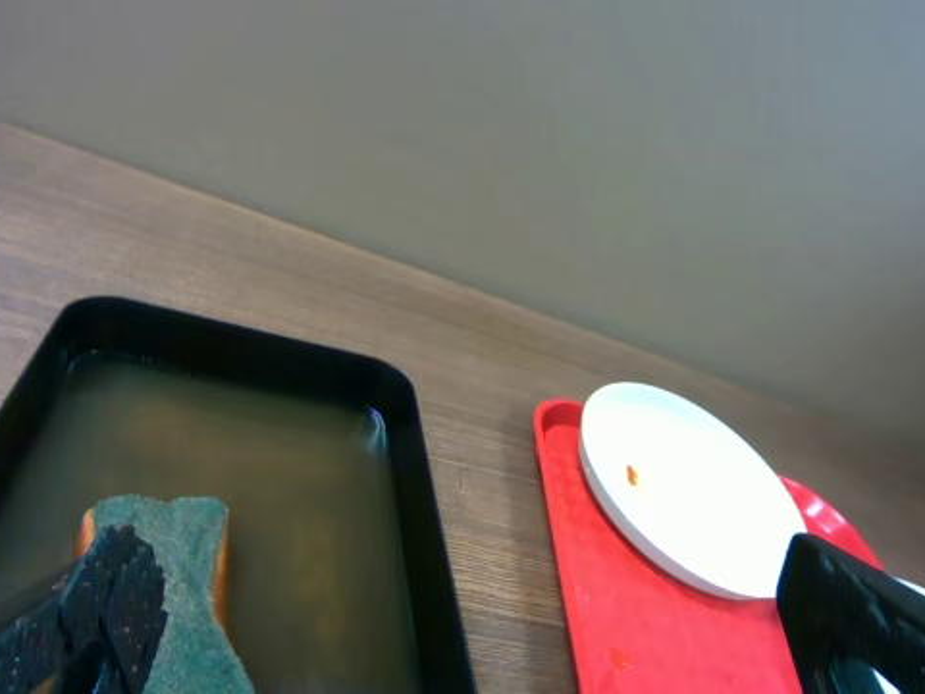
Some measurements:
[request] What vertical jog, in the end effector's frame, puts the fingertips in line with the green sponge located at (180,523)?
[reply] Down: 9.5 cm.
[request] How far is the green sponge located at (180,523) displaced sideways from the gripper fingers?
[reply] Left: 11.2 cm.
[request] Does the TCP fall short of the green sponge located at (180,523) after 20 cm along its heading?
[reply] No.
